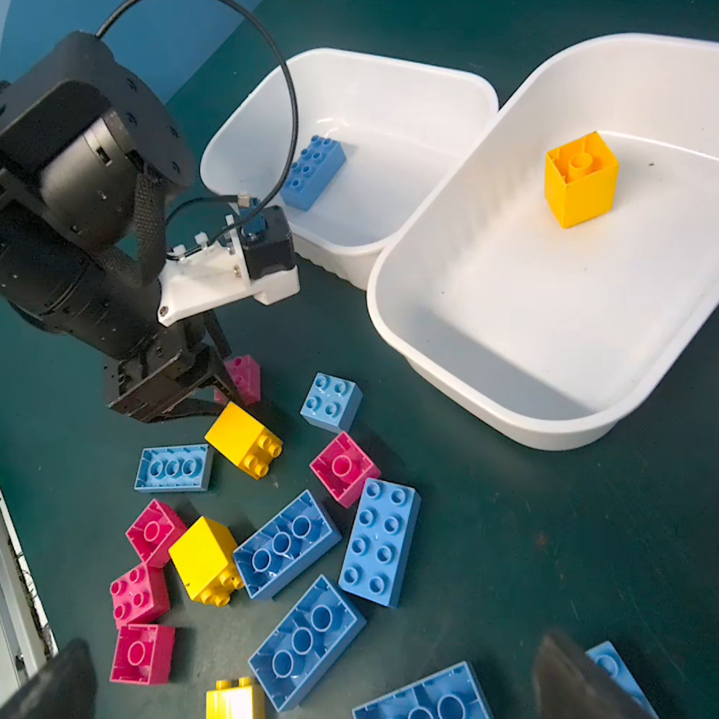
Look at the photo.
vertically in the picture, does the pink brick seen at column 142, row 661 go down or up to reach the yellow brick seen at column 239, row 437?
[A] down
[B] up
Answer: B
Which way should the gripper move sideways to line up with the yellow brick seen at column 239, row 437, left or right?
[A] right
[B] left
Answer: B
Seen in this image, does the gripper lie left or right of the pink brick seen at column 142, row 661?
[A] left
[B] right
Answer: B
